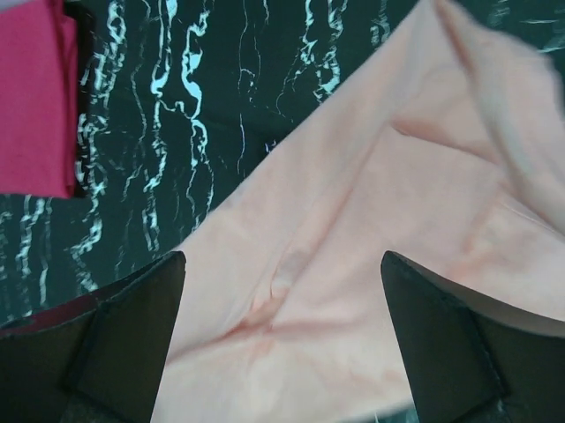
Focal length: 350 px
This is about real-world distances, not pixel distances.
The point at <16, 285> and the point at <545, 122> sit about 61.5 cm from each other.
From the lens, the point at <336, 224> is about 28.0 cm away.
The distance separating the point at <269, 189> and the point at <336, 224> is roughly 6.9 cm.
The point at <269, 189> appears at a camera distance of 30.6 cm.
The point at <48, 306> and the point at <301, 76> sit about 43.0 cm from each other.
The distance from the camera to the point at <545, 122> comes out to 21.8 cm.
